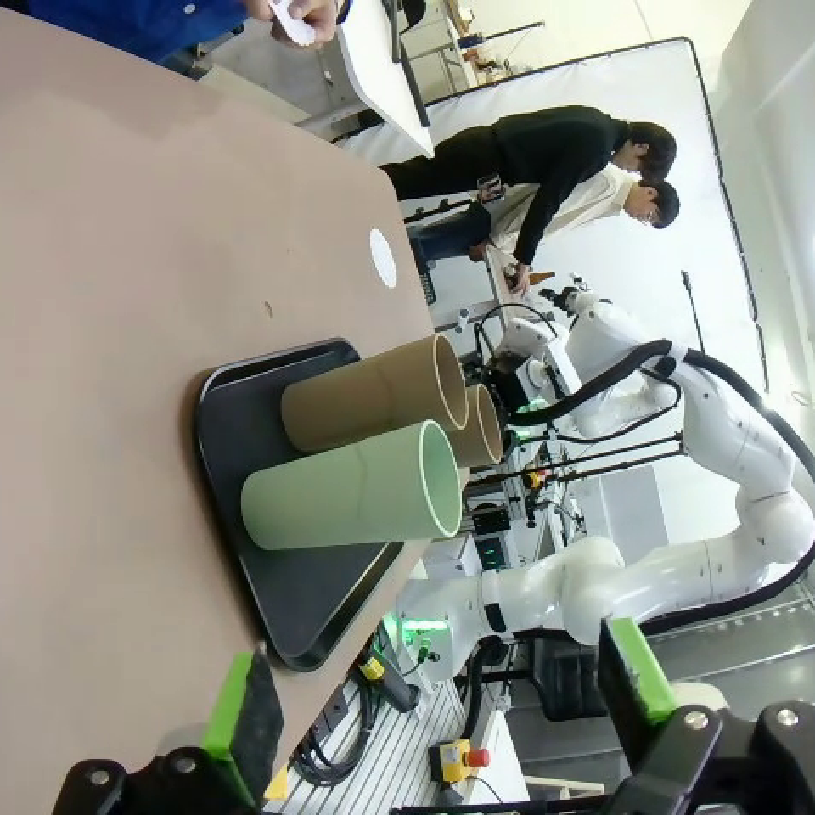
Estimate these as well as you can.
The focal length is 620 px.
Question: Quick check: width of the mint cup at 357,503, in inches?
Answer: ~2.8 inches.

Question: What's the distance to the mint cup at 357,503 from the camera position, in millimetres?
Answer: ~412 millimetres.

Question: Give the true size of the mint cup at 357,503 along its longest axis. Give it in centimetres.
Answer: ~16.6 centimetres.

